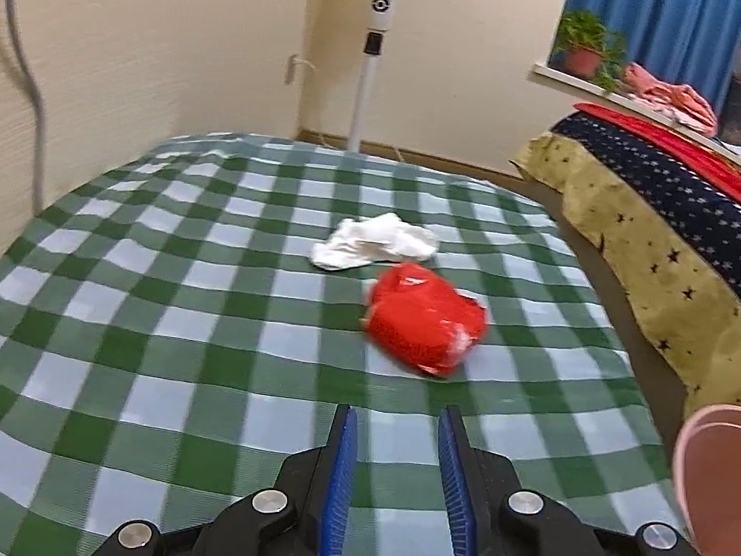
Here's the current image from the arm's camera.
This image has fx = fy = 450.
Moving the green checked cloth at pixel (154,345) away from the photo's centre by pulling: which side is the puller on, right or left?

left

In a per-half count of items, which half's total, left or right, does the green checked cloth at pixel (154,345) not add to?

right

